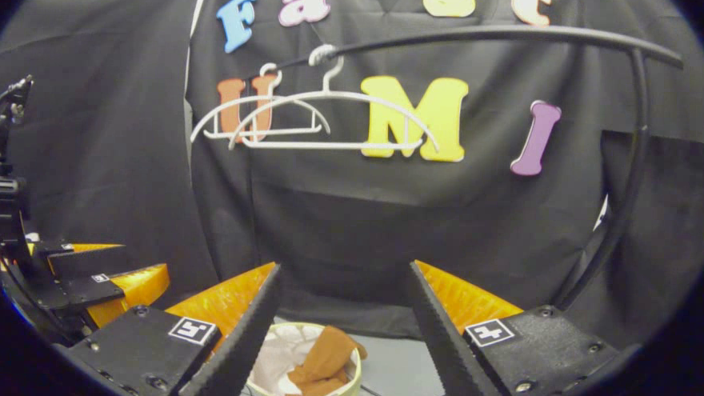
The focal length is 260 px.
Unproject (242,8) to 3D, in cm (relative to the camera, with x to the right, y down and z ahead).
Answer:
(-46.5, -88.1, 71.6)

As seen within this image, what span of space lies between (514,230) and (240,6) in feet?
4.906

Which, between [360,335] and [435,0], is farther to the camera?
[360,335]

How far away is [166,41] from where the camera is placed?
0.648 m

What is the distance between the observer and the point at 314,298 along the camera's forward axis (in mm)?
1033

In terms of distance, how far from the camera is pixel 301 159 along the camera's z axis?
0.856 meters

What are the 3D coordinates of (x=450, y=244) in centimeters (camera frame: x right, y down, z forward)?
(34.0, 19.0, 84.2)

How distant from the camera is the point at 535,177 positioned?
0.704m

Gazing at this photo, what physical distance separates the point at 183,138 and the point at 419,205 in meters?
0.979

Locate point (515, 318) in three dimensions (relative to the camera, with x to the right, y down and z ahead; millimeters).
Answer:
(62, 54, 73)

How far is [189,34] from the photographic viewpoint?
0.727m

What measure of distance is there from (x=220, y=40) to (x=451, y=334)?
1.227 m

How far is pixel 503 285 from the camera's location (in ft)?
2.804

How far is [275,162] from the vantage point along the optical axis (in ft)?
2.882

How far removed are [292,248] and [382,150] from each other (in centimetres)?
53.9

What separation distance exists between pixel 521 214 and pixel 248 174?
100.8 cm

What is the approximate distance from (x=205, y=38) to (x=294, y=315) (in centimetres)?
142.0

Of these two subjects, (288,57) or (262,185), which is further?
(262,185)

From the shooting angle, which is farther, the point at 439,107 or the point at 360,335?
the point at 360,335

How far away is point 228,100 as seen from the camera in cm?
86.9

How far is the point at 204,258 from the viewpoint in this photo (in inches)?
41.11
